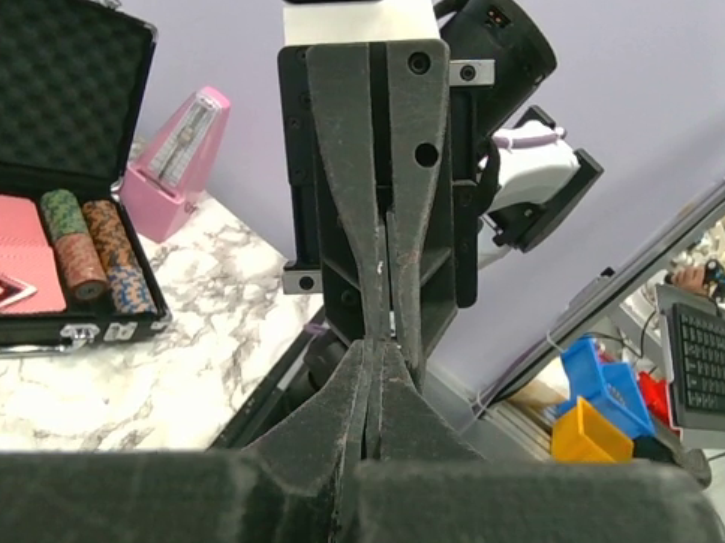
Depth of the spot at column 529, row 165 from the viewer? Answer in millimetres. Answer: 456 millimetres
Depth reading at the spot at column 501, row 268? Answer in millimetres. Answer: 901 millimetres
Which is the far one, the spot at column 556, row 331 or the spot at column 635, row 421? Answer: The spot at column 635, row 421
